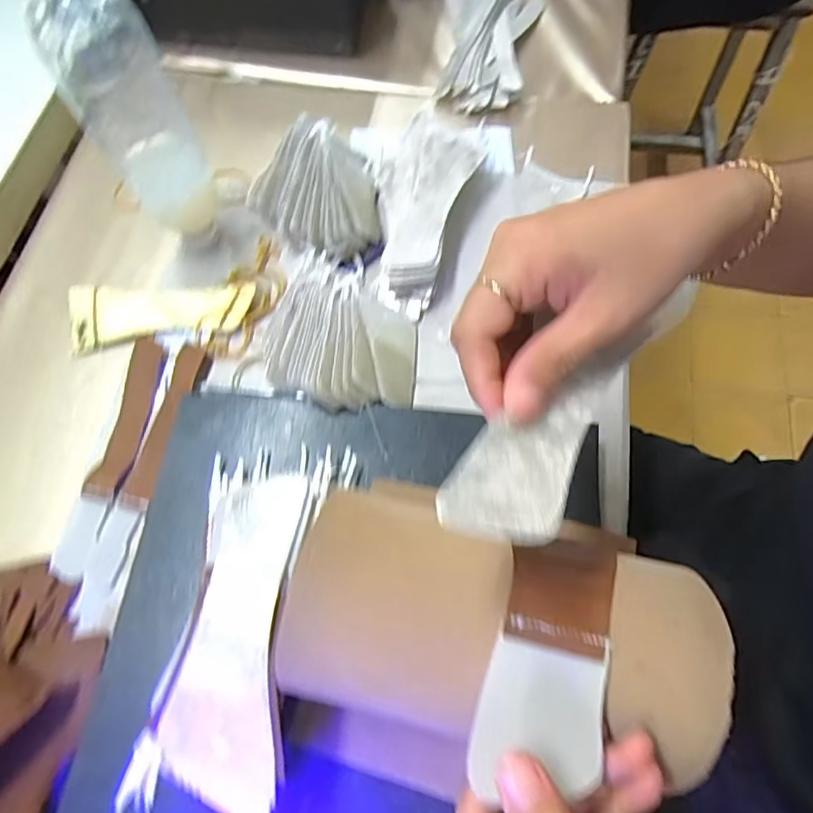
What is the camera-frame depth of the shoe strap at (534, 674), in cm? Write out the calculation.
Edges: (517, 546), (500, 809)
True size parallel to the image plane ≈ 10.6 cm
Size in pixels = sqrt((517 - 500)^2 + (809 - 546)^2) = 264 px
Focal length ≈ 560 px
Depth = focal length * true size / size in pixels = 560 * 10.6 / 264 = 22.5 cm
